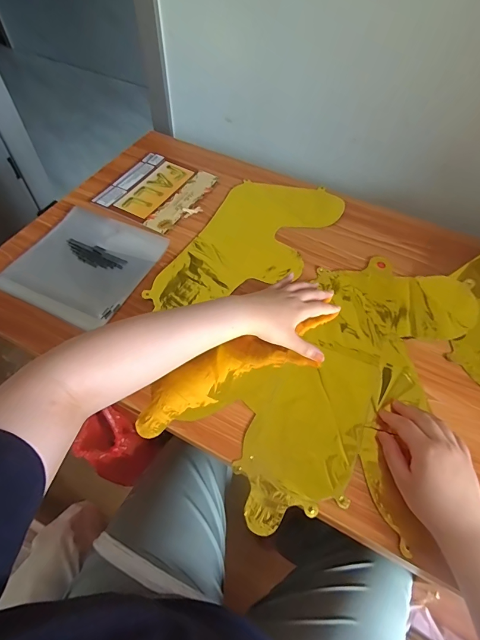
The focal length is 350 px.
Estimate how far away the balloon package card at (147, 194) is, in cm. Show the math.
Endpoints: (92, 201), (216, 178)
True size: about 24.9 cm
Size in pixels = sqrt((216 - 92)^2 + (201 - 178)^2) = 126 px
Distance from the camera = focal length * true size / size in pixels = 350 * 24.9 / 126 = 69.2 cm
